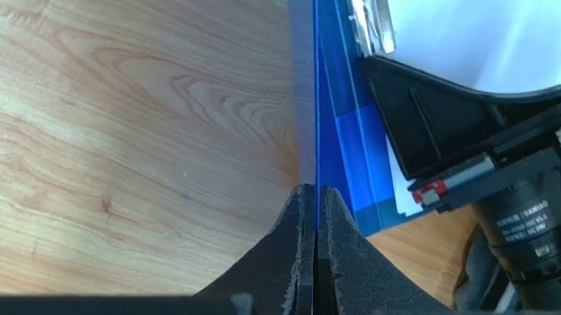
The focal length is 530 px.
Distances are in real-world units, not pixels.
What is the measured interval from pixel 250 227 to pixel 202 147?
6.3 centimetres

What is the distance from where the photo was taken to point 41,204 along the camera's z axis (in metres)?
0.297

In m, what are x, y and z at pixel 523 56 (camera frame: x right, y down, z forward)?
(0.184, -0.077, 0.387)

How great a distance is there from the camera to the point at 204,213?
1.089 feet

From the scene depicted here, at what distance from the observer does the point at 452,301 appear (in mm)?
427

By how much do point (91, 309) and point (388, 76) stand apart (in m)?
0.311

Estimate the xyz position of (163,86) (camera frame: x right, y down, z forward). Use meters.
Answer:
(-0.065, -0.040, 0.304)

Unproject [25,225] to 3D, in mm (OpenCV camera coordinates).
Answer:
(-136, 36, 297)

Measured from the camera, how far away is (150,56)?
297mm

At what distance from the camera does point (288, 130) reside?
338mm

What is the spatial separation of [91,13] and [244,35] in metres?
0.083

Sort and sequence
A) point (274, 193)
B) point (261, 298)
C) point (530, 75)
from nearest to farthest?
point (261, 298) < point (274, 193) < point (530, 75)

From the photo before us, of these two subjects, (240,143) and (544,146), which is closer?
(544,146)

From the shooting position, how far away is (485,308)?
0.407 meters

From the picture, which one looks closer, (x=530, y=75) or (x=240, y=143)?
(x=240, y=143)

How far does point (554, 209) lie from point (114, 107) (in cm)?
25.0

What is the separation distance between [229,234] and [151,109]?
0.093 metres

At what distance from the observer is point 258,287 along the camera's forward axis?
0.080 metres

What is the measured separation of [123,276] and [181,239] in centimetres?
3.8

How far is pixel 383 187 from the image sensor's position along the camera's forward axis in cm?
34.5

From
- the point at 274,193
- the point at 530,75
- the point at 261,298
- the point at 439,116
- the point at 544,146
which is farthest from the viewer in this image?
the point at 530,75

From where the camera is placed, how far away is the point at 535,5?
38.2cm

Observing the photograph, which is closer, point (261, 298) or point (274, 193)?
point (261, 298)
